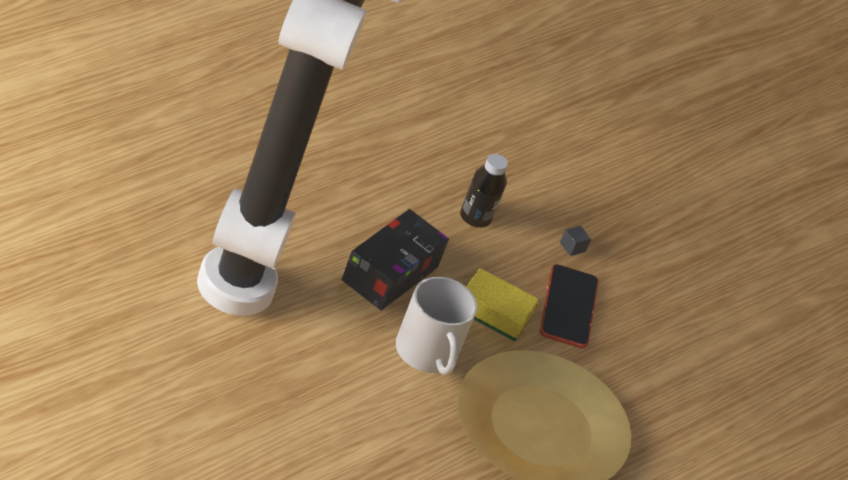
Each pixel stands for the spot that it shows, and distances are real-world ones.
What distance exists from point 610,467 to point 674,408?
0.592ft

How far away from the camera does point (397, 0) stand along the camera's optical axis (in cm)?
412.7

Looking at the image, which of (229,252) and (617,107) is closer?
(229,252)

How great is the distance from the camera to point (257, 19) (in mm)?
4306

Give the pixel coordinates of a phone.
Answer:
(569, 306)

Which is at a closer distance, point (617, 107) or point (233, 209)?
point (233, 209)

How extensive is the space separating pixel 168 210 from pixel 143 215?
3.9 centimetres

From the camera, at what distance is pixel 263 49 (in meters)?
4.262

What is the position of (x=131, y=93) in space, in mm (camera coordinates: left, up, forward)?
(424, 213, 4119)

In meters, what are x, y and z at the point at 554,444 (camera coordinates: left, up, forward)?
(-0.177, -0.277, 3.851)

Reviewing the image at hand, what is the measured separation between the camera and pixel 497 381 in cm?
389.7

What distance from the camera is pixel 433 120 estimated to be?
167.41 inches

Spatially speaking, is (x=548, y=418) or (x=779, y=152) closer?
(x=548, y=418)

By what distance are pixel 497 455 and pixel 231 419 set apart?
36.1 cm

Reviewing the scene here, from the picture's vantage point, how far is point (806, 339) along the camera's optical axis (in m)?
4.135

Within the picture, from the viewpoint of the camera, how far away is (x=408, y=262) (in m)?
3.938

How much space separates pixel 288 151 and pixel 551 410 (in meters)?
0.531

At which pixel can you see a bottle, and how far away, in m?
[485, 192], 4.066 m

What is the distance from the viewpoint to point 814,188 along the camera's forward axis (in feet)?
14.358
